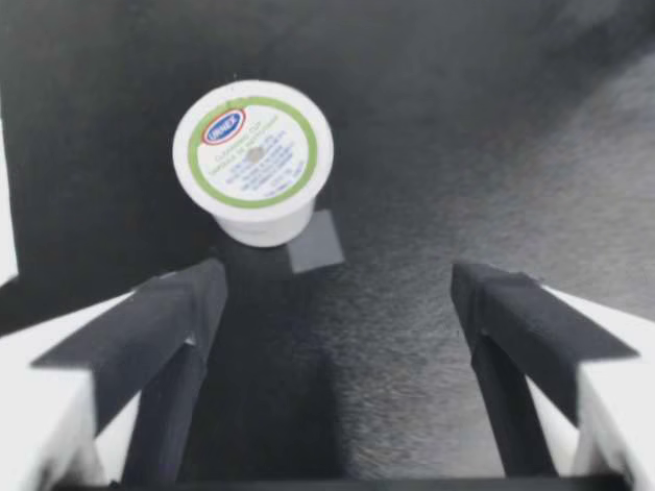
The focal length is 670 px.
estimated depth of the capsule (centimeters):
20.1
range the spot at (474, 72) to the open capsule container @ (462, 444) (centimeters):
no open capsule container visible
